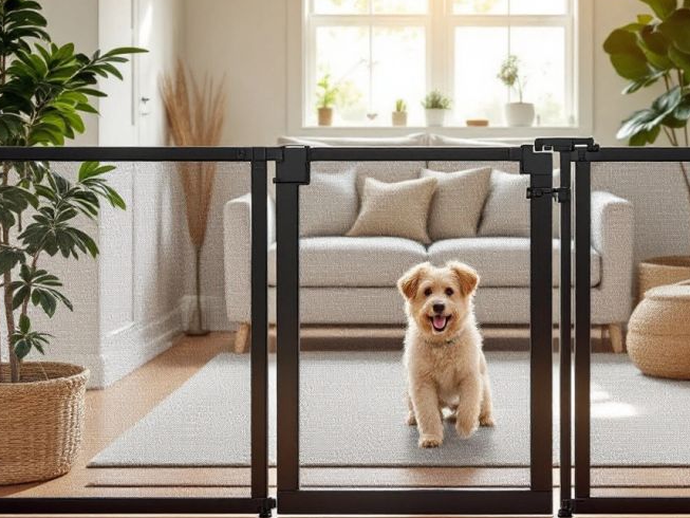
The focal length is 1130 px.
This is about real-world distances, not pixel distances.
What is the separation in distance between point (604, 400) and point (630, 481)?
202mm

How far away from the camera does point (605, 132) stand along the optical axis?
5.89 meters

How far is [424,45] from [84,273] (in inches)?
150

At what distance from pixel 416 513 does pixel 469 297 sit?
50cm

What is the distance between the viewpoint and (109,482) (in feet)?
8.63

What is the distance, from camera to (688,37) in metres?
5.19

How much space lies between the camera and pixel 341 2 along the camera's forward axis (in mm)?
6108

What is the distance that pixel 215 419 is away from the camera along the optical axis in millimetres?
2592

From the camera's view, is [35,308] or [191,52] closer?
[35,308]

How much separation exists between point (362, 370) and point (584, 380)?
1.66 feet

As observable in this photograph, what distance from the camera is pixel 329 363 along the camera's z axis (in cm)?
258

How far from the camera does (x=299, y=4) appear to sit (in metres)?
5.99

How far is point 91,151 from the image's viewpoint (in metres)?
2.57

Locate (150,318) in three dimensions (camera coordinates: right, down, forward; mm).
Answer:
(-437, 135, 2579)

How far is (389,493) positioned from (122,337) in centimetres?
70

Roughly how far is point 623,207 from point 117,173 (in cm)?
115

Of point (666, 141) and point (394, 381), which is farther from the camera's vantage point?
point (666, 141)

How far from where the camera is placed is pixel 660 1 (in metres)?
5.29

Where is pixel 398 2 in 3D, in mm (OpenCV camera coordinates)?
(290, -1378, 6083)

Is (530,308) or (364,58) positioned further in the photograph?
(364,58)

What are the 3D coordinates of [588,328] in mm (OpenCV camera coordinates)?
(546, 156, 2520)
